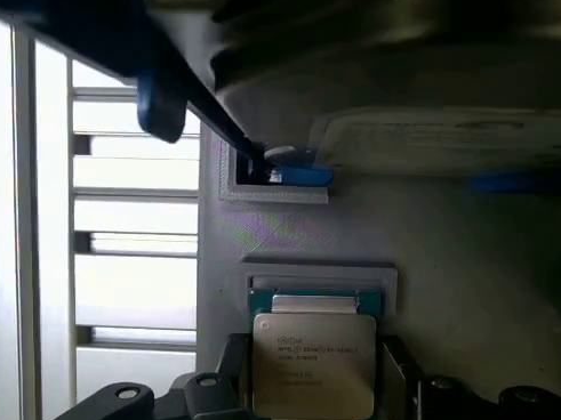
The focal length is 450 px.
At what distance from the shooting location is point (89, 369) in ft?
0.61

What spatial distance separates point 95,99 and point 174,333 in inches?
3.96

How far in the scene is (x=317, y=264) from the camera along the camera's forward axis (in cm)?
17.2

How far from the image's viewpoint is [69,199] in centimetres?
18.3

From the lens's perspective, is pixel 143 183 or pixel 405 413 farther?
pixel 143 183

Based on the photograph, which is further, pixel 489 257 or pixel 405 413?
pixel 489 257

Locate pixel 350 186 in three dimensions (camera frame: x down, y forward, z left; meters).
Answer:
(-0.009, 0.171, -0.026)

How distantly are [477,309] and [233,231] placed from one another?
0.10m

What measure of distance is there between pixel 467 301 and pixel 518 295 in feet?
0.06

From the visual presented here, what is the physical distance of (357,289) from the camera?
0.536ft

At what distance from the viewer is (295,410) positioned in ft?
0.47

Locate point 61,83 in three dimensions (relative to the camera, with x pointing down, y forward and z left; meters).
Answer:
(-0.051, 0.180, 0.088)

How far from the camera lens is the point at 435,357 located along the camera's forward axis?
174mm

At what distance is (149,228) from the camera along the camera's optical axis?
7.18 inches

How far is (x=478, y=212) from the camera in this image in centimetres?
17.0

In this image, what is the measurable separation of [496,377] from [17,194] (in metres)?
0.20

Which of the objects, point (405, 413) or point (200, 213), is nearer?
point (405, 413)

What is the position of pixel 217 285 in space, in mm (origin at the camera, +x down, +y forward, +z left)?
(30, 174, 24)

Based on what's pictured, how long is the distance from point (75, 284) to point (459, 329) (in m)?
0.16

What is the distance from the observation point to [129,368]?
0.610 feet

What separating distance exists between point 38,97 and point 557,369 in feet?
0.76
